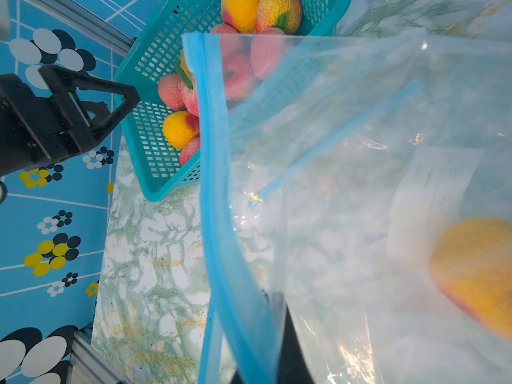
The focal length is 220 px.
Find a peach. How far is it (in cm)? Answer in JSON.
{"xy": [281, 4], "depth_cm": 30.4}
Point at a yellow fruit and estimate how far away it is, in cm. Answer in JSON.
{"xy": [242, 21], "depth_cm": 34.6}
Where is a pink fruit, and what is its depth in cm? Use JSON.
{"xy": [169, 88], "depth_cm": 41.2}
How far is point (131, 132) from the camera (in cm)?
37.4
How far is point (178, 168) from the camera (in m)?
0.40
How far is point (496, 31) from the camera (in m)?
0.24
